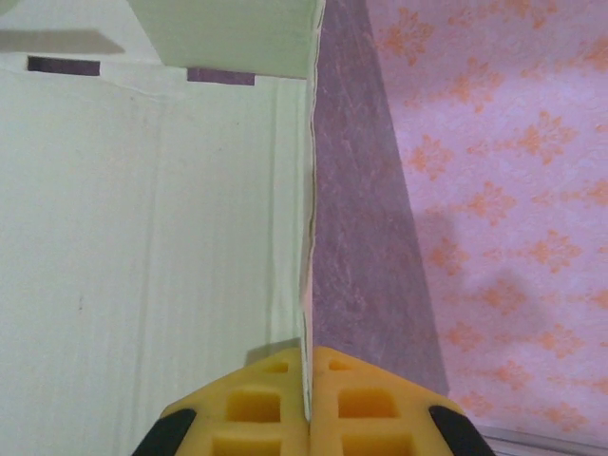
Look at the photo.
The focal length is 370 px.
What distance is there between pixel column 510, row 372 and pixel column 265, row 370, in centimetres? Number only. 60.5
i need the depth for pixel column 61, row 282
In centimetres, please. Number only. 13.5
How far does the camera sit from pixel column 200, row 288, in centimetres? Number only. 14.9
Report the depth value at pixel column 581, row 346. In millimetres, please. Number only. 490
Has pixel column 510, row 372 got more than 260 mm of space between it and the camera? Yep
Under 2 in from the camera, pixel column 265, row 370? Nope
